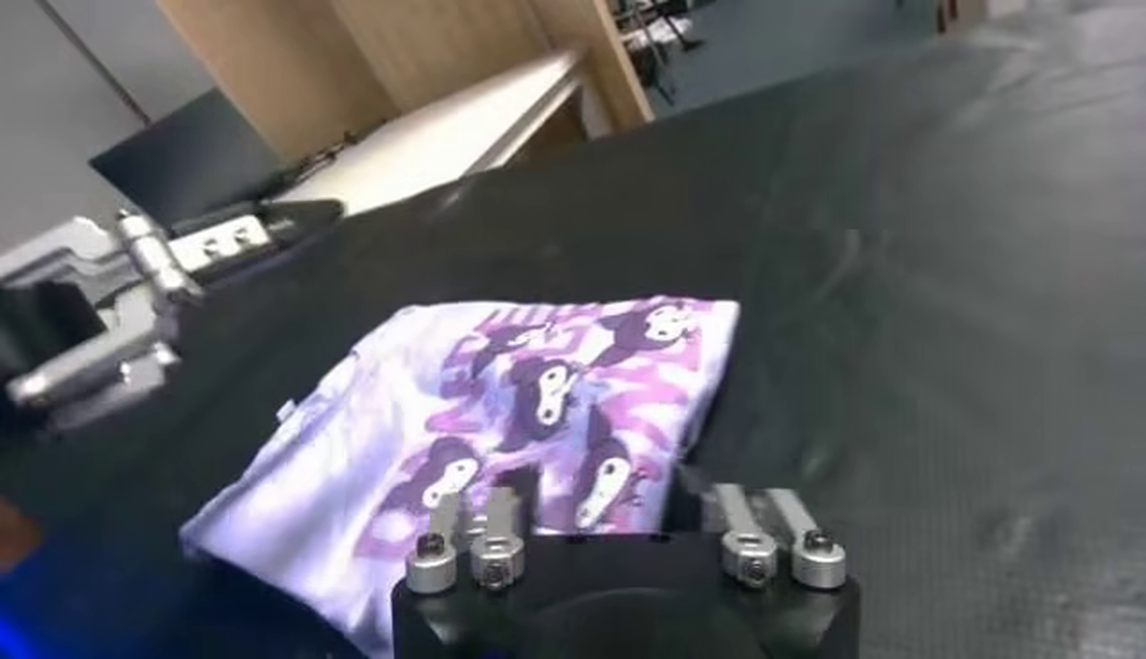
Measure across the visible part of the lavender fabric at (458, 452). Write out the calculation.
Actual span ≈ 26.7 cm
Edge pixels: (229, 562), (735, 321)
Span in pixels = √((735 − 229)² + (562 − 321)²) = 560 px
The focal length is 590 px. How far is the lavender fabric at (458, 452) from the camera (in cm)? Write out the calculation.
Distance = focal length × actual span ÷ span in pixels = 590 × 26.7 ÷ 560 = 28.1 cm
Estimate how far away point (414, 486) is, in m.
0.28
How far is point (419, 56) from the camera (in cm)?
154.4
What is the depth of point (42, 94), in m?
2.60
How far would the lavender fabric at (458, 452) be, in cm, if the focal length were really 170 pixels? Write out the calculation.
Distance = focal length × actual span ÷ span in pixels = 170 × 26.7 ÷ 560 = 8.1 cm
